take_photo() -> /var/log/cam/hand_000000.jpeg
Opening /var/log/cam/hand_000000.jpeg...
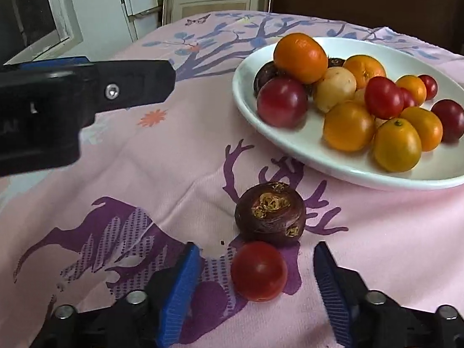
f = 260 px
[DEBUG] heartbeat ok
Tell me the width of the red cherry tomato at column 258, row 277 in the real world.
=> Best guess: 28 millimetres.
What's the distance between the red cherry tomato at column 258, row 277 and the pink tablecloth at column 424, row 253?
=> I get 107 millimetres.
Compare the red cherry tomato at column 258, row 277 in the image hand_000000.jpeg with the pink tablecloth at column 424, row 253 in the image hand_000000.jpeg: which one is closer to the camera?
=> The closer one is the red cherry tomato.
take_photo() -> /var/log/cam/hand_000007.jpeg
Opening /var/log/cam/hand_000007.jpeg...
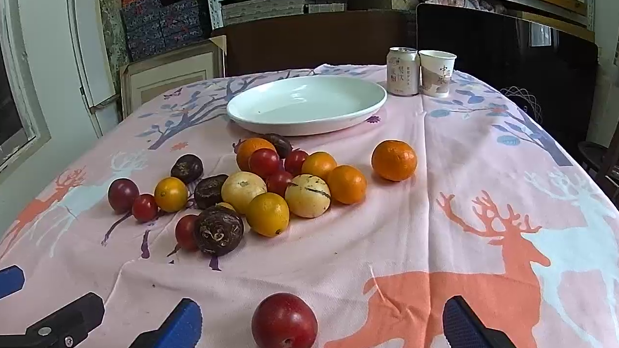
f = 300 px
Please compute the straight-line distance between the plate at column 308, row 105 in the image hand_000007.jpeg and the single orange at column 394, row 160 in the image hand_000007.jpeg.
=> About 260 millimetres apart.
